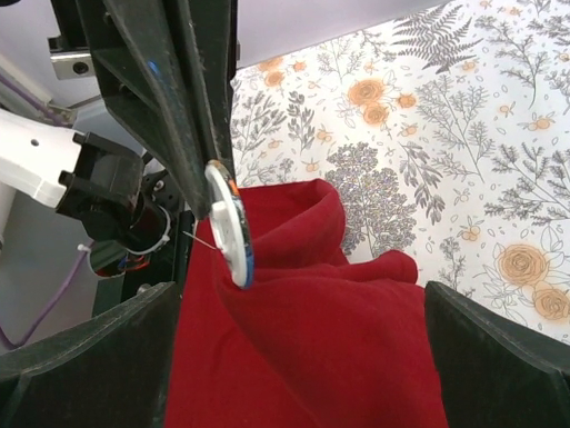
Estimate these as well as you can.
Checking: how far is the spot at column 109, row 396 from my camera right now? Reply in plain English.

Around 9.7 centimeters.

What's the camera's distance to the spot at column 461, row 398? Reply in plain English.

Estimated at 10.9 centimeters.

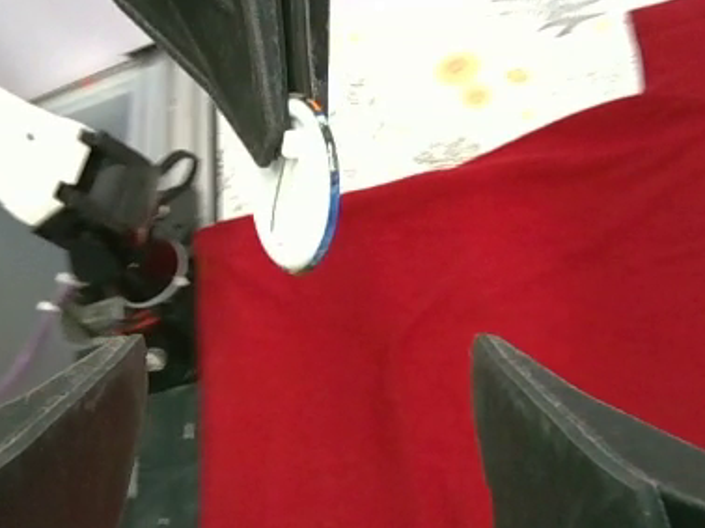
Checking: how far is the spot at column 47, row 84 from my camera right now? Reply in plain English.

Around 81.1 centimeters.

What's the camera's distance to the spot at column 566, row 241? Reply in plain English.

Estimated at 50.9 centimeters.

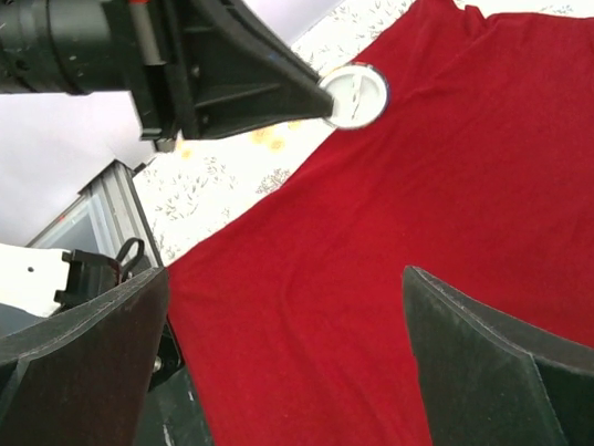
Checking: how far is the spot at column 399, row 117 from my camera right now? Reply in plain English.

Around 54.7 centimeters.

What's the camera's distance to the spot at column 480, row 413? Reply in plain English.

Estimated at 9.1 centimeters.

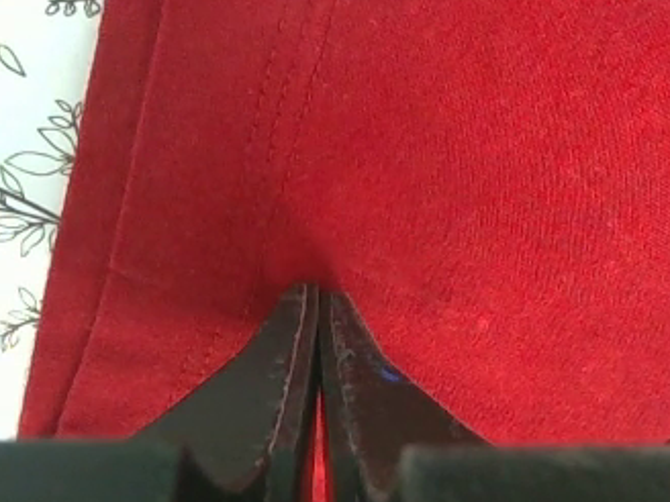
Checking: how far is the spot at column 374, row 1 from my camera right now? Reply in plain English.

Around 12.1 centimeters.

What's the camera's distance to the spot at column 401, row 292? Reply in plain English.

Estimated at 14.9 centimeters.

